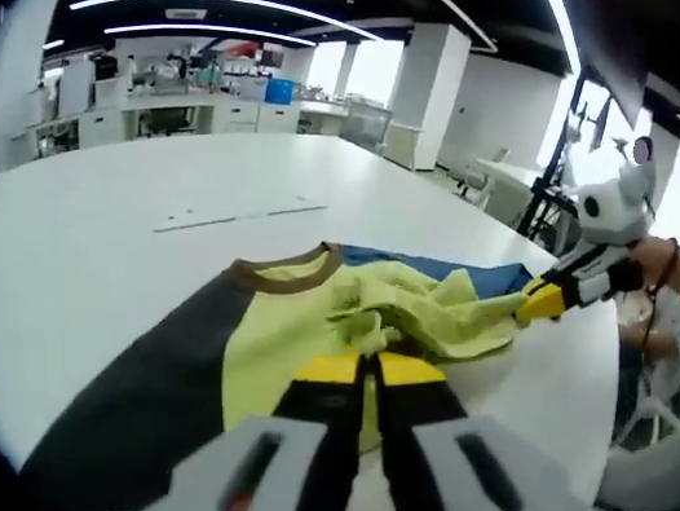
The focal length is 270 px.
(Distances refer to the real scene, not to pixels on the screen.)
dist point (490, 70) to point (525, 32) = 134 centimetres
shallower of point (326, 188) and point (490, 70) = Point (326, 188)
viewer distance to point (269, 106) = 209 centimetres
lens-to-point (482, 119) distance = 406 centimetres
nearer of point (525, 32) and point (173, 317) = Point (173, 317)
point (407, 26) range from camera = 374 centimetres
